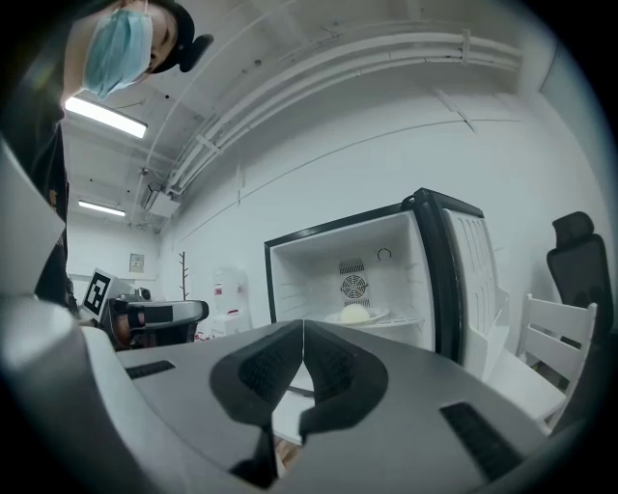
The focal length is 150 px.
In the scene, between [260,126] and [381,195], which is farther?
[260,126]

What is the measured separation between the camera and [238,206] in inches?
62.89

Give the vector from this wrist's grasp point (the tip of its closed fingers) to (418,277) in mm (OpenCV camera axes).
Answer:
(259, 13, 170)

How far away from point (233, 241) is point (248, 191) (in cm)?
59.8

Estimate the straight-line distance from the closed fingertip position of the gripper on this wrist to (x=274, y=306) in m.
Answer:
0.308

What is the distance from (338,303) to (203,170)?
10.557 feet

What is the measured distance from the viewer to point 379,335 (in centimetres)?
42.4

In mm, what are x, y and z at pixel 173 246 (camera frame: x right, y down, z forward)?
(-2953, -26, 2605)

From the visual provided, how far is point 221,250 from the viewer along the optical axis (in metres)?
1.643

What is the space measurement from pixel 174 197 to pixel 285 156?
2.516 meters

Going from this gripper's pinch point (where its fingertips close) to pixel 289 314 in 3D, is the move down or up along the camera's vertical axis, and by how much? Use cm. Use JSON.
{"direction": "down", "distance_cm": 14.7}

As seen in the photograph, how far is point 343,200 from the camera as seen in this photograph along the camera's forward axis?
3.479ft

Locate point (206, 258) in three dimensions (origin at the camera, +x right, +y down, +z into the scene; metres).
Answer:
(-1.386, 0.145, 1.807)

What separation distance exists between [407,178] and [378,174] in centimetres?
21.2

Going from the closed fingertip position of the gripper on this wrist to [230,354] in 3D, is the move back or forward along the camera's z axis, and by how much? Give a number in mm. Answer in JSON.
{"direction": "back", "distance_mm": 50}

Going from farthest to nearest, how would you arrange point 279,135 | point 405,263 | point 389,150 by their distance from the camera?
1. point 279,135
2. point 389,150
3. point 405,263

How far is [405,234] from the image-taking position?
0.324 meters

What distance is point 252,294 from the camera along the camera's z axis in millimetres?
1327

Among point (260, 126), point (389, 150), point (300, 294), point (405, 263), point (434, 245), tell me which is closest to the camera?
point (434, 245)

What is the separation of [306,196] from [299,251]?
0.871m

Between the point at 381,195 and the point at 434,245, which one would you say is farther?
the point at 381,195

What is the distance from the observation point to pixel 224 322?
1.093m

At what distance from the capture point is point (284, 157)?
4.516 feet

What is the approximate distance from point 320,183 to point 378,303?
1026 millimetres

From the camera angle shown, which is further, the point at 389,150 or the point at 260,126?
the point at 260,126

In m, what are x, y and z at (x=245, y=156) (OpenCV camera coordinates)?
(-0.803, -1.220, 1.696)

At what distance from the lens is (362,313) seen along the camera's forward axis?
329 millimetres
